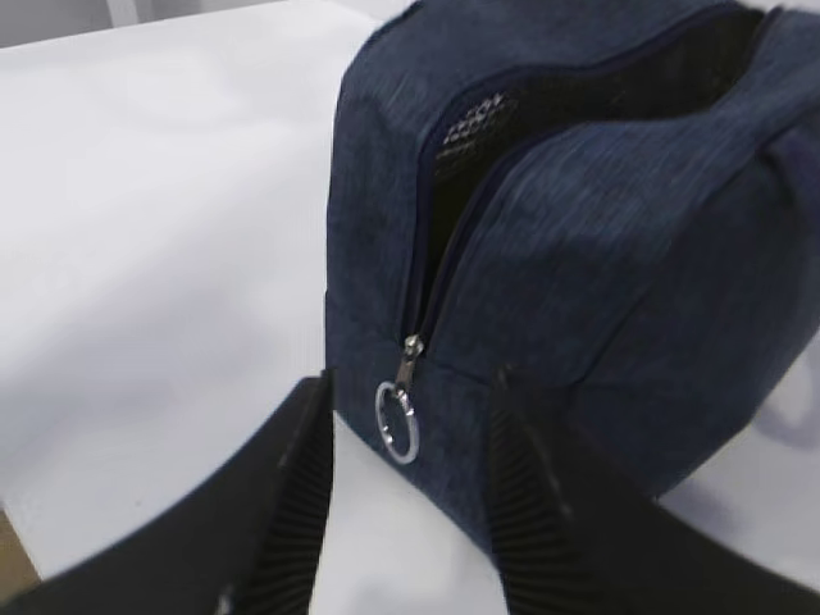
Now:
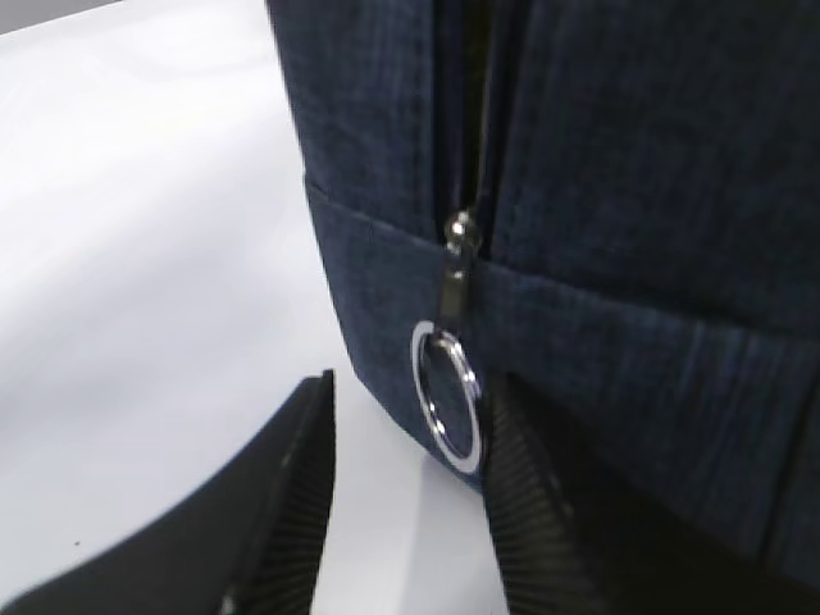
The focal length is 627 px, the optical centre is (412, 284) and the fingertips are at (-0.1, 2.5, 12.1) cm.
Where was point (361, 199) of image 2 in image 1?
[361, 317]
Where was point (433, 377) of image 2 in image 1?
[387, 411]
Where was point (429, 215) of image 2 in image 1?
[398, 332]
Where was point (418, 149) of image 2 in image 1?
[397, 302]
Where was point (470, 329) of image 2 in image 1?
[412, 389]
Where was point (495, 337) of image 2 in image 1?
[423, 394]
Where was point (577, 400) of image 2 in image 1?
[460, 428]
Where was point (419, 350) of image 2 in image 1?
[381, 396]
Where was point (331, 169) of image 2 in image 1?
[345, 299]
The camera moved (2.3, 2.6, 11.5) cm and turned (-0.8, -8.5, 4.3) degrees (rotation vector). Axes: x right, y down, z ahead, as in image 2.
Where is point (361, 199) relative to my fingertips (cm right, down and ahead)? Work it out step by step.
Match in image 1: (361, 317)
Lens distortion: small
With the camera's turn undone = (361, 317) rotated by (0.8, 8.5, -4.3) degrees = (456, 308)
Parallax in y = 308 - 199 = 109 px
Pixels from centre = 308 - 284 = 24 px
Depth = (focal length · move down - pixels from centre · move ahead) / parallax = (627 · 2.6 - 24 · 11.5) / 109 = (1630.2 - 276) / 109 = 1354.2 / 109 = 12.4 cm
Right of the camera = (x - centre x) · depth / focal length = (361 - 412) · 12.4 / 627 = -1.0 cm
Down from the camera = (y - centre y) · depth / focal length = (199 - 284) · 12.4 / 627 = -1.7 cm
Offset = (right, down, depth) - fingertips = (-1.0, -1.7, 12.4) - (-0.1, 2.5, 12.1) = (-0.9, -4.2, 0.3) cm
Between the fingers? no
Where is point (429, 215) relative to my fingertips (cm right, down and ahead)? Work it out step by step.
Match in image 1: (398, 332)
Lens distortion: small
With the camera's turn undone = (398, 332) rotated by (0.8, 8.5, -4.3) degrees = (495, 321)
Parallax in y = 321 - 215 = 106 px
Pixels from centre = 321 - 284 = 37 px
Depth = (focal length · move down - pixels from centre · move ahead) / parallax = (627 · 2.6 - 37 · 11.5) / 106 = (1630.2 - 425.5) / 106 = 1204.7 / 106 = 11.4 cm
Right of the camera = (x - centre x) · depth / focal length = (429 - 412) · 11.4 / 627 = 0.3 cm
Down from the camera = (y - centre y) · depth / focal length = (215 - 284) · 11.4 / 627 = -1.3 cm
Offset = (right, down, depth) - fingertips = (0.3, -1.3, 11.4) - (-0.1, 2.5, 12.1) = (0.4, -3.8, -0.7) cm
Between the fingers? no
